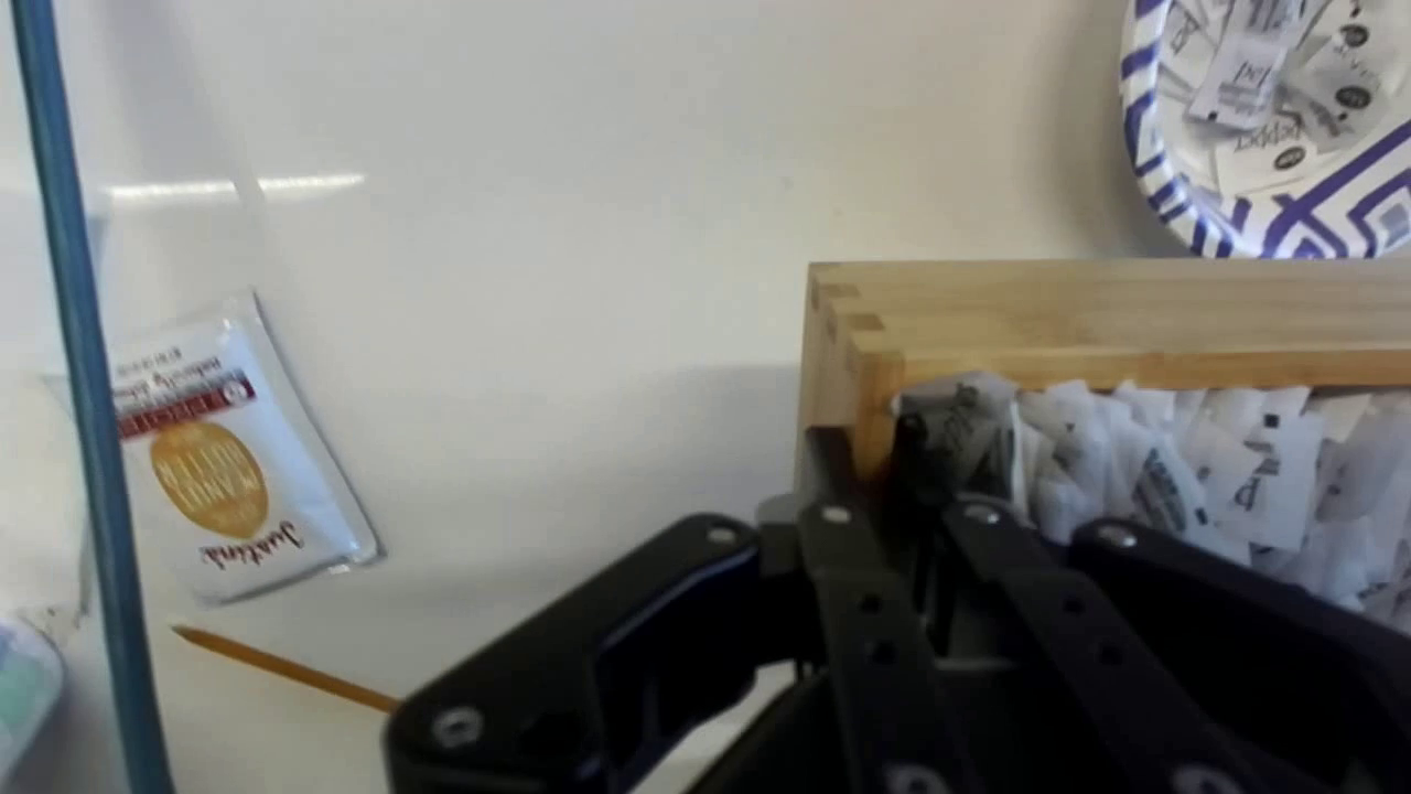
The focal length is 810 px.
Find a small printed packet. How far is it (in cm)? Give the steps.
Location: (223, 443)
Edge pixels: (154, 332), (282, 584)
Apparent size = √((282 - 154)² + (584 - 332)²) = 283 px
True size ≈ 10.3 cm
Depth = focal length · true size / apparent size = 810 · 10.3 / 283 = 29.5 cm
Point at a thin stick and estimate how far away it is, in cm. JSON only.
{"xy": [293, 672], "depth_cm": 33.3}
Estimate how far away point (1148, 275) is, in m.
0.201
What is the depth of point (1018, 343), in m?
0.154
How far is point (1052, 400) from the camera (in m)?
0.149
